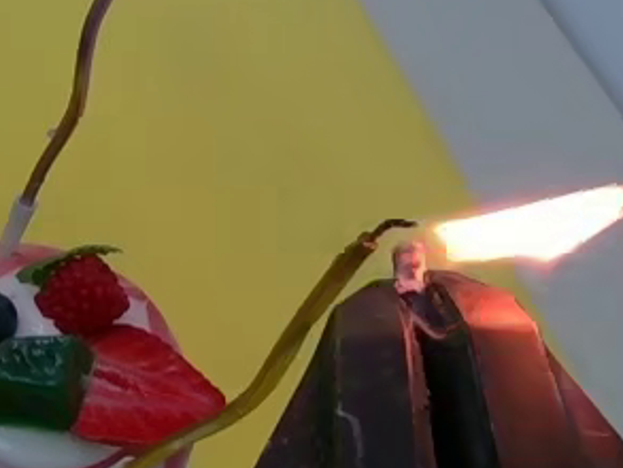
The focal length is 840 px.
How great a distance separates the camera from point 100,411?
180 millimetres

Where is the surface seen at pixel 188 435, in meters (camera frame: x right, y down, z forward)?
(-0.025, 0.041, 0.172)

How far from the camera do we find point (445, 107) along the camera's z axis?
0.53 meters

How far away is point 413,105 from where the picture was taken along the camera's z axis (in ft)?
1.63

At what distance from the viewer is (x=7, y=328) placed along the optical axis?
180 millimetres

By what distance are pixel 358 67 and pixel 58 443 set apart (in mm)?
353

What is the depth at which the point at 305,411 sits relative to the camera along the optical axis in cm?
7.2

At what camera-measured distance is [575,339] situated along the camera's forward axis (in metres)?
0.45

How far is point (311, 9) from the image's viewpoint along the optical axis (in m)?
0.50

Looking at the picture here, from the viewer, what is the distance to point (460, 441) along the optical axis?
2.73 inches

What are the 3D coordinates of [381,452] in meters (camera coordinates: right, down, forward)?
(0.005, 0.017, 0.064)

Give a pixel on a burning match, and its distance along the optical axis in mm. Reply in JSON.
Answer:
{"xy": [409, 269], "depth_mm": 91}

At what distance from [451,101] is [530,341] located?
0.48 metres
